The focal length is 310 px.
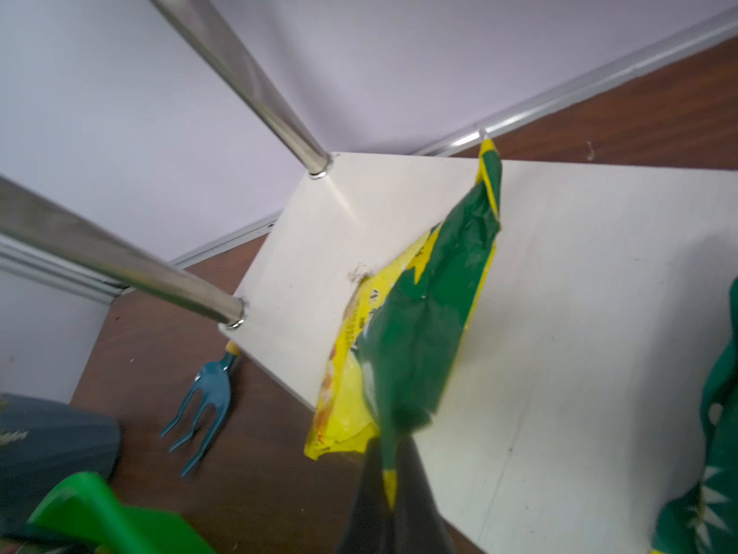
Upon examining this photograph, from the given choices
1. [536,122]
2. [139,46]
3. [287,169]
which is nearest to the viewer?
[139,46]

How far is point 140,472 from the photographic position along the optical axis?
0.36 m

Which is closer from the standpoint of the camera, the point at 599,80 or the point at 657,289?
the point at 657,289

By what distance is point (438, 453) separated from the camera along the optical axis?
0.15m

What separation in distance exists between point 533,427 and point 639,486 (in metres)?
0.04

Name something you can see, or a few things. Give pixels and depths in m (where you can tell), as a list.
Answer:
- crumpled yellow-and-green fertilizer bag (418, 346)
- teal hand fork (208, 398): 0.346 m

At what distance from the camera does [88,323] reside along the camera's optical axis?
62.4cm

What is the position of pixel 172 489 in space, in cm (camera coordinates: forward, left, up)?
(32.9, 20.9, -21.0)

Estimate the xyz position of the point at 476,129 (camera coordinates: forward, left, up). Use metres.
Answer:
(0.312, -0.108, 0.138)

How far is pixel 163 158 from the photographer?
1.126 feet

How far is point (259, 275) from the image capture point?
30.0 centimetres

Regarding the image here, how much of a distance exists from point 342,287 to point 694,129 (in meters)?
0.28

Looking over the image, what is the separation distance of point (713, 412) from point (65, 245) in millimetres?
316

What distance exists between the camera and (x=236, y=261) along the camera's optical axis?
17.97 inches

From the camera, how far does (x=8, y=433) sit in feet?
0.99

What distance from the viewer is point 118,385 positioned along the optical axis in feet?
1.57

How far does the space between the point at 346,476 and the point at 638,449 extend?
0.19m

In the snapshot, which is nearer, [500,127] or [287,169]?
[500,127]
